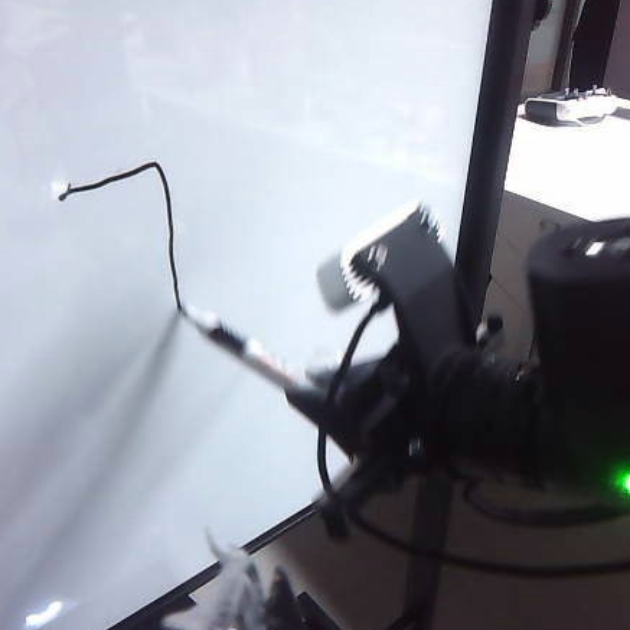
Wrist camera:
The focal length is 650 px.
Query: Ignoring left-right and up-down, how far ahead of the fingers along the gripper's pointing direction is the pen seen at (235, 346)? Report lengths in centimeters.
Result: 29 centimeters
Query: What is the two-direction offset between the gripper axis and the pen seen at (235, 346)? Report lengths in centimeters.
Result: left 5 centimeters, down 13 centimeters
